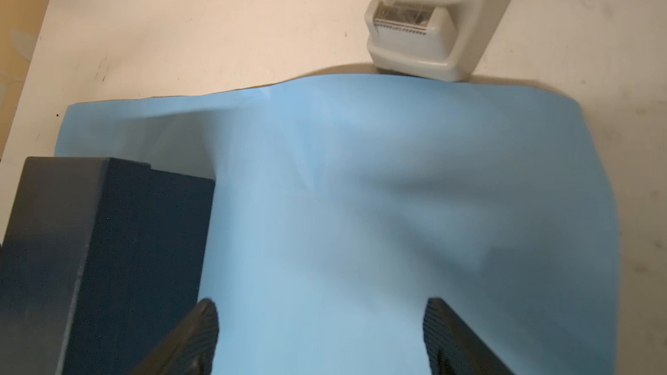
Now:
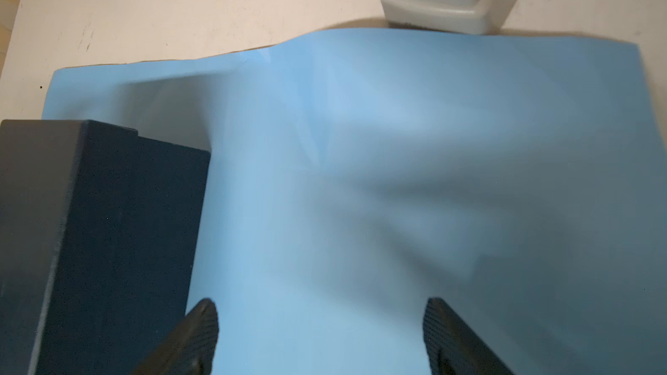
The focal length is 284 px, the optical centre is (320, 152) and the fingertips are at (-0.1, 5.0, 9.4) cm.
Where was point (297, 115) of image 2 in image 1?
[295, 147]
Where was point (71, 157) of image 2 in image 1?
[94, 191]
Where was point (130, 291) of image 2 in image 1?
[142, 309]
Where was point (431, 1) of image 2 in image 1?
[409, 55]
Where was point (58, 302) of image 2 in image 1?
[80, 321]
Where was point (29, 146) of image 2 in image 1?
[53, 182]
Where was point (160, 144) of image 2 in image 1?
[170, 175]
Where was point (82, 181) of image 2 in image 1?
[103, 212]
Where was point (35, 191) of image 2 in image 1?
[60, 220]
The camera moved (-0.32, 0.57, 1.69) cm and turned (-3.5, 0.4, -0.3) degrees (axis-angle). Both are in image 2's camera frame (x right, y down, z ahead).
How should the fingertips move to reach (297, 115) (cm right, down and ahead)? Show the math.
Same point in image 1: (295, 147)
Lens distortion: small, but non-square pixels can throw off triangulation
Estimated depth ≈ 16.2 cm
Right of the camera = (x - centre x) × depth / focal length = (297 - 320) × 16.2 / 284 = -1.3 cm
Down from the camera = (y - centre y) × depth / focal length = (115 - 152) × 16.2 / 284 = -2.1 cm
Offset = (right, down, depth) - fingertips = (-1.3, -2.1, 16.2) - (-0.1, 5.0, 9.4) = (-1.2, -7.1, 6.8) cm
Is that point where the fingertips would close? no
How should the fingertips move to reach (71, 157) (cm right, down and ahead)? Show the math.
Same point in image 1: (94, 191)
Lens distortion: small
Without the rotation = (94, 191) rotated by (3.5, -0.4, 0.3) degrees = (92, 172)
Parallax in x = 92 - 71 = 21 px
Pixels from centre = 92 - 320 = -228 px
Depth = (focal length × move right - pixels from centre × move ahead) / parallax = (284 × (-0.32) - (-228) × 1.69) / 21 = (-90.88 - (-385.32)) / 21 = 294.44 / 21 = 14.0 cm
Right of the camera = (x - centre x) × depth / focal length = (71 - 320) × 14.0 / 284 = -12.3 cm
Down from the camera = (y - centre y) × depth / focal length = (157 - 152) × 14.0 / 284 = 0.2 cm
Offset = (right, down, depth) - fingertips = (-12.3, 0.2, 14.0) - (-0.1, 5.0, 9.4) = (-12.2, -4.8, 4.6) cm
Is that point where the fingertips would close? no
